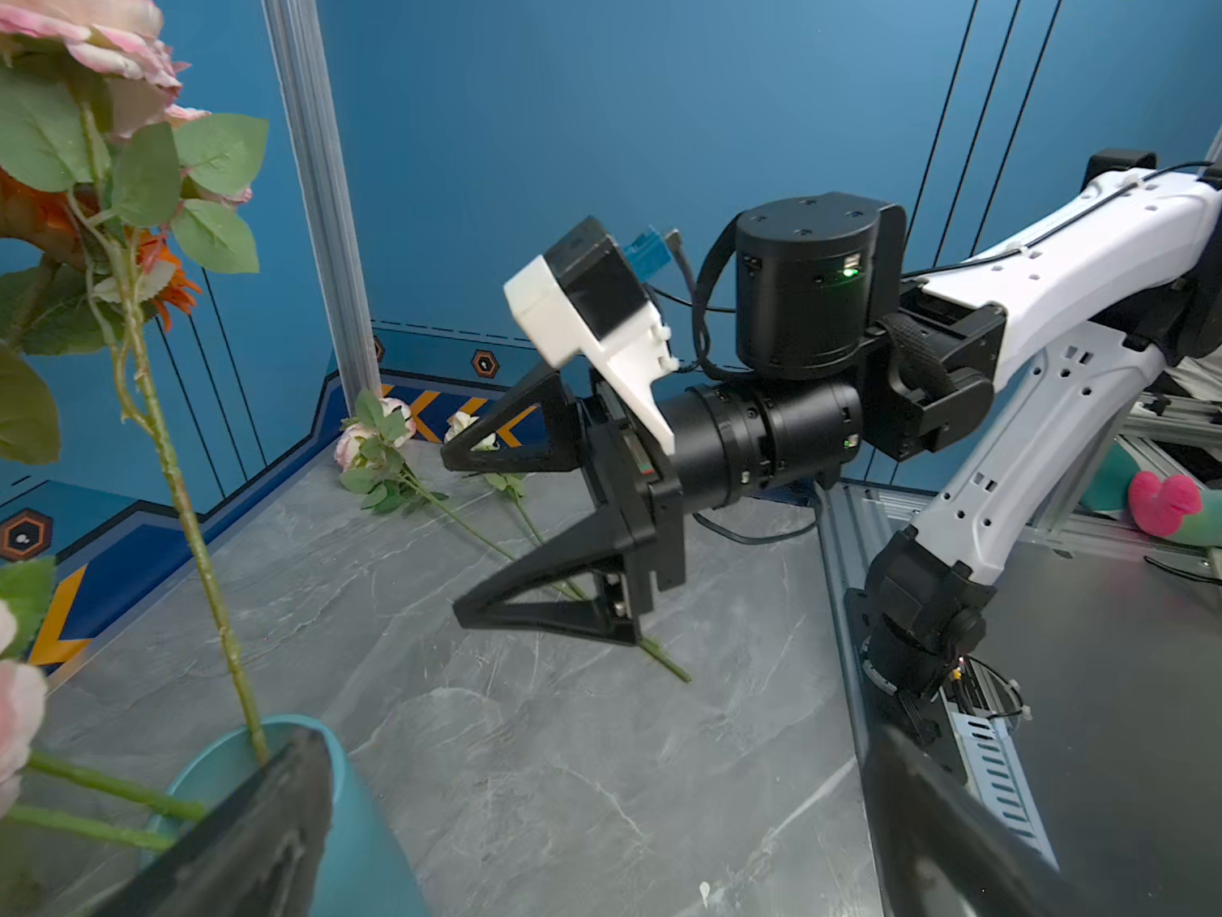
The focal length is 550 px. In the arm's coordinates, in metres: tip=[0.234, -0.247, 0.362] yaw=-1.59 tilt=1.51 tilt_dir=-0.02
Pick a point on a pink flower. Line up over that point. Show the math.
Pink flower: at (87, 10)
Spot straight below the gripper: below the picture
Offset right in the picture ≈ -0.196 m
Offset up in the picture ≈ 0.204 m
Picture right, in the arm's axes = (cos(yaw), sin(yaw)) = (cos(-1.59), sin(-1.59)) = (-0.019, -1.000)
Picture up, in the arm's axes = (-sin(yaw), cos(yaw)) = (1.000, -0.019)
Move = offset right × picture right + offset up × picture up = -0.196 × (-0.019, -1.000) + 0.204 × (1.000, -0.019) = (0.208, 0.192) m
New position = tip + move = (0.234, -0.247) + (0.208, 0.192) = (0.442, -0.055) m
Length of the move = √(0.208² + 0.192²) = 0.283 m
Lined up before the move (within 0.02 m)? 0.283 ≥ 0.02, so no
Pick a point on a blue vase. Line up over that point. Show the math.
Blue vase: at (368, 902)
Spot straight below the gripper: below the picture
Offset right in the picture ≈ -0.095 m
Offset up in the picture ≈ 0.059 m
Picture right, in the arm's axes = (cos(yaw), sin(yaw)) = (cos(-1.59), sin(-1.59)) = (-0.019, -1.000)
Picture up, in the arm's axes = (-sin(yaw), cos(yaw)) = (1.000, -0.019)
Move = offset right × picture right + offset up × picture up = -0.095 × (-0.019, -1.000) + 0.059 × (1.000, -0.019) = (0.061, 0.094) m
New position = tip + move = (0.234, -0.247) + (0.061, 0.094) = (0.295, -0.153) m
Length of the move = √(0.061² + 0.094²) = 0.112 m
Lined up before the move (within 0.02 m)? 0.112 ≥ 0.02, so no
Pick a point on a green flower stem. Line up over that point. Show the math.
Green flower stem: at (38, 817)
Spot straight below the gripper: below the picture
Offset right in the picture ≈ -0.165 m
Offset up in the picture ≈ 0.035 m
Picture right, in the arm's axes = (cos(yaw), sin(yaw)) = (cos(-1.59), sin(-1.59)) = (-0.019, -1.000)
Picture up, in the arm's axes = (-sin(yaw), cos(yaw)) = (1.000, -0.019)
Move = offset right × picture right + offset up × picture up = -0.165 × (-0.019, -1.000) + 0.035 × (1.000, -0.019) = (0.038, 0.164) m
New position = tip + move = (0.234, -0.247) + (0.038, 0.164) = (0.272, -0.083) m
Length of the move = √(0.038² + 0.164²) = 0.168 m
Lined up before the move (within 0.02 m)? 0.168 ≥ 0.02, so no
